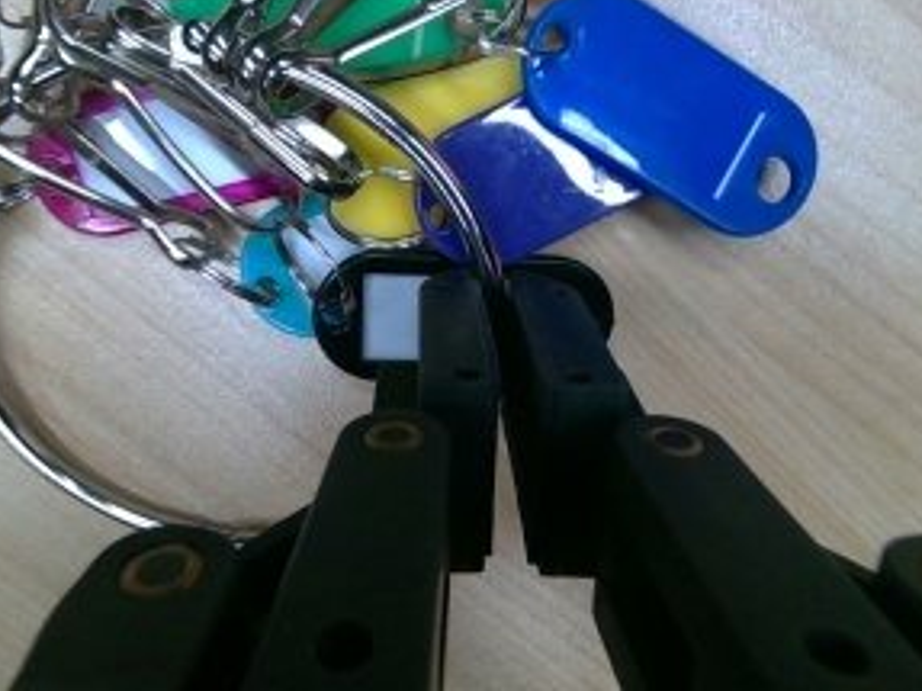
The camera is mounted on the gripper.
Operator: What size is the blue tag at (x=673, y=114) along its longest edge (centimetres)?
Robot: End to end, the blue tag at (x=673, y=114) spans about 4.8 cm.
Operator: In this image, is the blue tag at (x=673, y=114) narrower than 1 cm?
Robot: no
Operator: Along the viewing direction, how far away is the black tag at (x=387, y=313) (centimetres)?
Robot: From the lens, the black tag at (x=387, y=313) is about 9.2 cm away.
Operator: Looking at this photo, what's the depth of the blue tag at (x=673, y=114) (centimetres)?
Robot: The blue tag at (x=673, y=114) sits 10.1 cm from the camera.
